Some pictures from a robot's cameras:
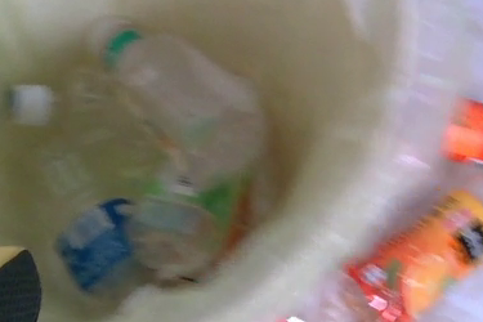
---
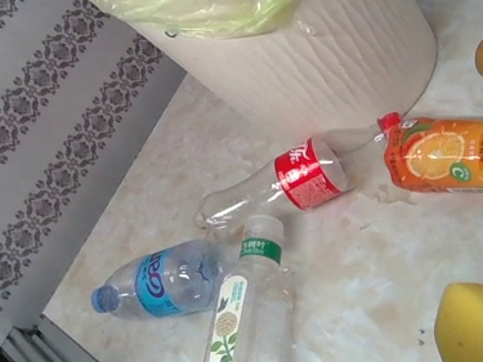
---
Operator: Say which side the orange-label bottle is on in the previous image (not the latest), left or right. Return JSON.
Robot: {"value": "right"}
